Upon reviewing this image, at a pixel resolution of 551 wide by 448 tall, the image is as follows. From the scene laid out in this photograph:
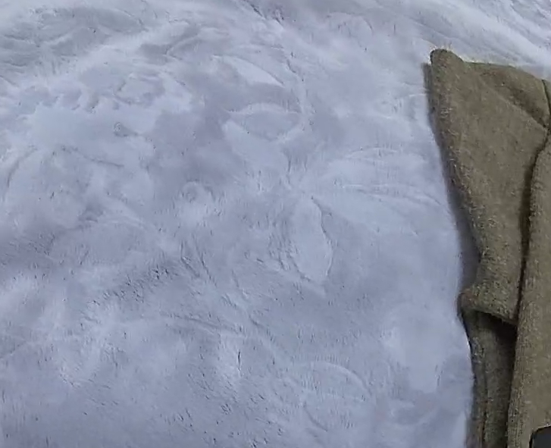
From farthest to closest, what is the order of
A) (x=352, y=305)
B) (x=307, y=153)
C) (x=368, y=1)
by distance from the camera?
(x=368, y=1) > (x=307, y=153) > (x=352, y=305)

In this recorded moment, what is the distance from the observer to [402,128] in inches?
9.70

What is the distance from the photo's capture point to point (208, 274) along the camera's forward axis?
185 millimetres

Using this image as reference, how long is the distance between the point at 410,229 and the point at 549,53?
0.850 ft

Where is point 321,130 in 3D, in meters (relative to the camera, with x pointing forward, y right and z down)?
(0.234, 0.024, -0.048)

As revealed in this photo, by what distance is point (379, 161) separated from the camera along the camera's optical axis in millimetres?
230

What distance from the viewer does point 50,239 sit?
184 mm

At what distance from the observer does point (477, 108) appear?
0.872ft

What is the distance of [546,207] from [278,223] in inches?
6.05

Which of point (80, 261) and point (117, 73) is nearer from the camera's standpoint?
point (80, 261)

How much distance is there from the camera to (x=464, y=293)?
0.202 meters

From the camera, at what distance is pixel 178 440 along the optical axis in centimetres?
14.9

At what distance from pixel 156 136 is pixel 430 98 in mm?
159

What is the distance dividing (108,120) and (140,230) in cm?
6.7

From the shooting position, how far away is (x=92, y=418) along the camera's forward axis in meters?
0.151

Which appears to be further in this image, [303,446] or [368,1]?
[368,1]

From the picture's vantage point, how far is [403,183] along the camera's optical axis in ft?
0.743

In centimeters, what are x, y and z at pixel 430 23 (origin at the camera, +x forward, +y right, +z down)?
(30.6, 11.3, -15.0)

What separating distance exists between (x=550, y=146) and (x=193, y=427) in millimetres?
266

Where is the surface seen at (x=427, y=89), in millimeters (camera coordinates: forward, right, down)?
(269, 92, -85)

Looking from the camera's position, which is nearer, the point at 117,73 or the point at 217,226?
the point at 217,226

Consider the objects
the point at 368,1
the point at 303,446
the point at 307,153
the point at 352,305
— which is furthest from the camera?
the point at 368,1

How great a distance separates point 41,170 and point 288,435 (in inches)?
6.34
